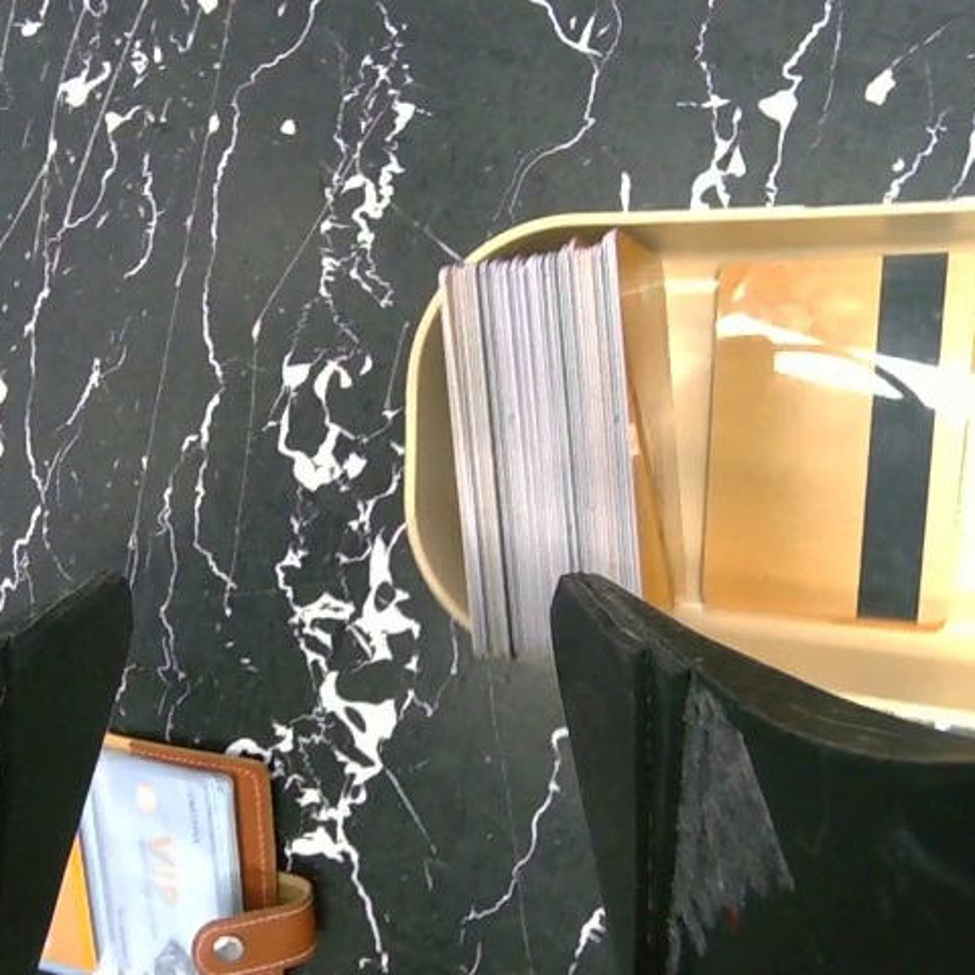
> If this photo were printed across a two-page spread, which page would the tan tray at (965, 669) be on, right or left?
right
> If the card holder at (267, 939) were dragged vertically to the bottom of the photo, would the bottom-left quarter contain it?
yes
